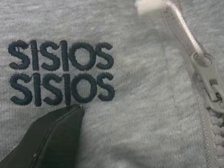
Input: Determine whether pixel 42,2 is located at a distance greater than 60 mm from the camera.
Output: yes
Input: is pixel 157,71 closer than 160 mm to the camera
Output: yes
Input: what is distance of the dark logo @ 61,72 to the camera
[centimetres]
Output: 10.7
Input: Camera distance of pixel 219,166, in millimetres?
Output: 81
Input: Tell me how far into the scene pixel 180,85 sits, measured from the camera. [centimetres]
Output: 10.0
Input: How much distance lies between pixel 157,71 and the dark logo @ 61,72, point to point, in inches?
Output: 1.6
